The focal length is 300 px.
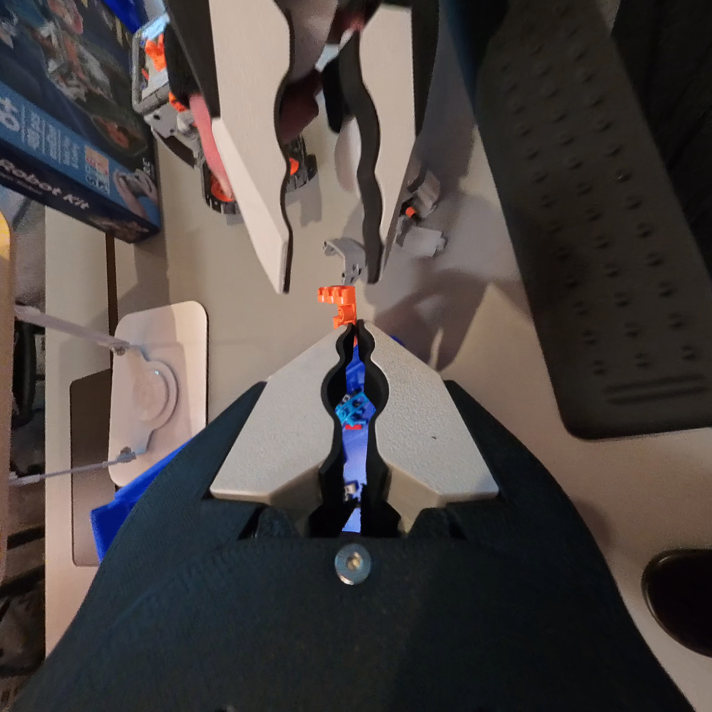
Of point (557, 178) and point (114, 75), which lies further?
point (114, 75)

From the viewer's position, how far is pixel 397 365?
0.102m

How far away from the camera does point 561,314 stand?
0.718ft

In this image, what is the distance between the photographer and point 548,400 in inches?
9.11

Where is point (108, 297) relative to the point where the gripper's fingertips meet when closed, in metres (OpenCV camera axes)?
(-0.362, -0.070, 0.285)

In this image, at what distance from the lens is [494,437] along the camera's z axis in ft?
0.249

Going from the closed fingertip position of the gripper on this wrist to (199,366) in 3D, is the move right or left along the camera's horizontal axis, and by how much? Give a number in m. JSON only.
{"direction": "left", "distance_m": 0.187}

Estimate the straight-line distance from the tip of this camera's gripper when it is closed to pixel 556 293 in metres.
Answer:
0.167

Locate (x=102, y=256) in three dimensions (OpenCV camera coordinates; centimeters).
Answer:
(-38.4, -15.0, 45.2)

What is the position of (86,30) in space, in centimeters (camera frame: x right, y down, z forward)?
(-33.2, -40.1, 36.8)

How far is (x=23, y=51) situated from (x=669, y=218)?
588mm

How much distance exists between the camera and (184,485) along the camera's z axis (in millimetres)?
65

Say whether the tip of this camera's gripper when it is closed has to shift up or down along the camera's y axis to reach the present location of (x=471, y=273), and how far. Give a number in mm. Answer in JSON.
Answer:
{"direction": "up", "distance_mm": 56}

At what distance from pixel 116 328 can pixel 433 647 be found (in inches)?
20.70

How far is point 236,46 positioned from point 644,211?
260 mm

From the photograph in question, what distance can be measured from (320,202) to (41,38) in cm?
34.0

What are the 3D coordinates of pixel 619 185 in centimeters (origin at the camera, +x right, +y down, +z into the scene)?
(18.6, -12.0, 21.1)

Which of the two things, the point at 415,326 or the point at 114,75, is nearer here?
the point at 415,326

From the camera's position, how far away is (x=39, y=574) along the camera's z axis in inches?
56.27

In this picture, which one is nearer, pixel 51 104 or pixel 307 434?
pixel 307 434

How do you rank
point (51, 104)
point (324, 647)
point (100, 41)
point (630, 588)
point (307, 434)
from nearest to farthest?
point (324, 647) < point (307, 434) < point (630, 588) < point (51, 104) < point (100, 41)

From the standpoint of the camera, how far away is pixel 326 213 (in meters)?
0.320

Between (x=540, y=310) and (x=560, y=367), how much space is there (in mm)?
45

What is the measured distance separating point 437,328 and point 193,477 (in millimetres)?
234

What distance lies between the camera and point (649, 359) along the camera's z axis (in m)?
0.197

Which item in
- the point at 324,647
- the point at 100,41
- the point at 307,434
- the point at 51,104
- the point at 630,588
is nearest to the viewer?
the point at 324,647

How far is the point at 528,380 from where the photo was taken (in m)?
0.238
